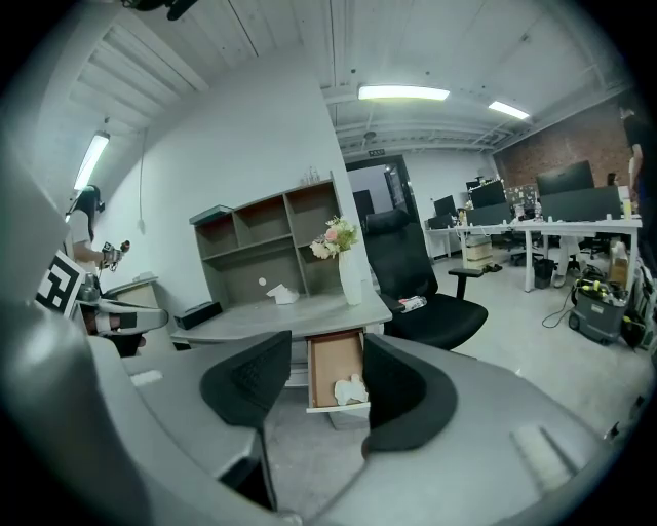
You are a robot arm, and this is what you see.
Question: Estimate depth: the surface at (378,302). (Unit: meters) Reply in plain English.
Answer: The distance between the lens and the surface at (378,302) is 0.540 meters.

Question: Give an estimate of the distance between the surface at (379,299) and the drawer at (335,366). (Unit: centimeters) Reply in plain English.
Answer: The distance separating the surface at (379,299) and the drawer at (335,366) is roughly 29.2 centimeters.

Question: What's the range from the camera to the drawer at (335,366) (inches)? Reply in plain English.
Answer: Measured from the camera, the drawer at (335,366) is 18.8 inches away.

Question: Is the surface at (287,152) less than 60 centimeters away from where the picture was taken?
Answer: no

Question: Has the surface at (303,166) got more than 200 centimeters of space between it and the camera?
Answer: no

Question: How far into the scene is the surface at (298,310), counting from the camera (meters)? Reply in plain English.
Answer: From the lens, the surface at (298,310) is about 0.640 meters away.

